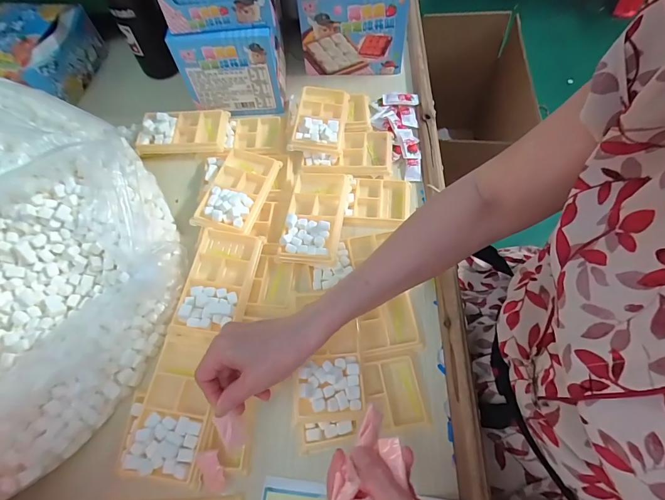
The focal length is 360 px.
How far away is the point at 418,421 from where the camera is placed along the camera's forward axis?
0.369 m

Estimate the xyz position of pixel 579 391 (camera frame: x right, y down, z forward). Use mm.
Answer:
(155, 88, 225)

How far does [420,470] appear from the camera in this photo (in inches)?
13.79

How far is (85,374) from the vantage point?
0.361 m

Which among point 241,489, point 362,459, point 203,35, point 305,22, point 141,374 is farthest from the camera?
point 305,22

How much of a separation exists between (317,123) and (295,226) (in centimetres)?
18.0

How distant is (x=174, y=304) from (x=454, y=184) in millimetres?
347

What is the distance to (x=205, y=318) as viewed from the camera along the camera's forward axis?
406 mm

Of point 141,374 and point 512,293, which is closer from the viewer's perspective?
point 512,293

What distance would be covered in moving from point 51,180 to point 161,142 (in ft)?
0.516

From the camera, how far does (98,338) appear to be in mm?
383

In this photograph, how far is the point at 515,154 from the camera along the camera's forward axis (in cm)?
31.6

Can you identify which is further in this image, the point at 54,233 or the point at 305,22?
the point at 305,22

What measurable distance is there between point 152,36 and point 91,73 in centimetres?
16.1

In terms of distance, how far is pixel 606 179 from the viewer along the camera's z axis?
0.746ft

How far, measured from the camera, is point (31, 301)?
406 mm

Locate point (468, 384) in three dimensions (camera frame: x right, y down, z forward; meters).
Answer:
(0.143, 0.141, 0.376)

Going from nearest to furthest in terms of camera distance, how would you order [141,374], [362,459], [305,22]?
1. [362,459]
2. [141,374]
3. [305,22]

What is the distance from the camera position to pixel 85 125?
0.472 m

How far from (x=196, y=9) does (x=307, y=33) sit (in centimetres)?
18.1

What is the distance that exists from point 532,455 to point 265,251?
36.7 cm

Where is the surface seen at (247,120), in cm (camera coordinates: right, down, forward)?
(-13.8, -20.9, 58.3)
